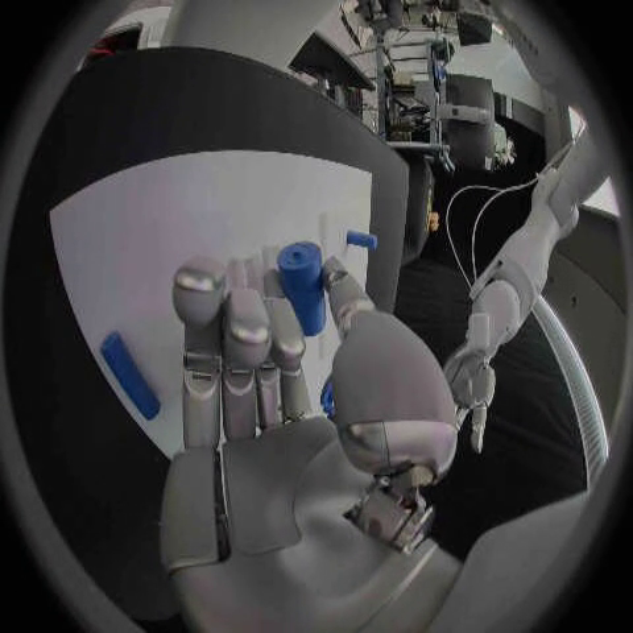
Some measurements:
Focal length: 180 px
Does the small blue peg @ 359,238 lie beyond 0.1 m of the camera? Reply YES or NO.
YES
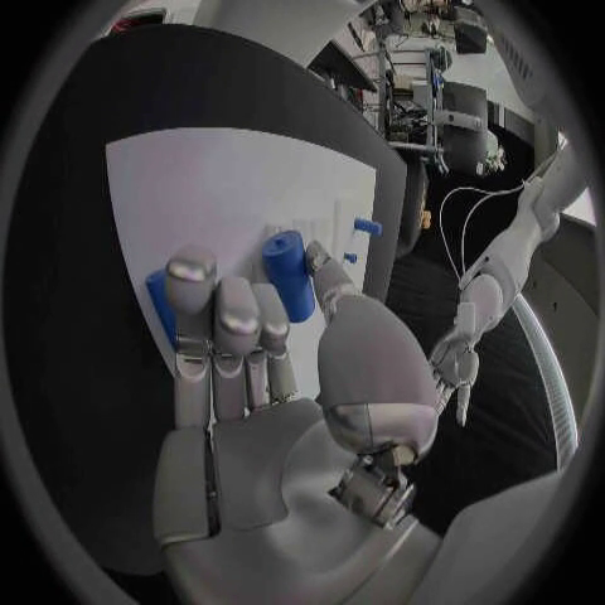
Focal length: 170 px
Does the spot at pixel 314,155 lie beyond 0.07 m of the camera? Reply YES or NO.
YES
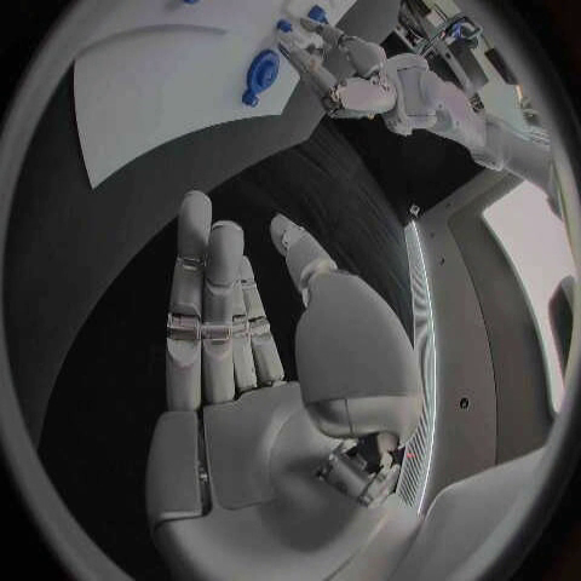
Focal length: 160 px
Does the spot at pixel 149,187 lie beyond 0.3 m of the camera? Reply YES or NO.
NO
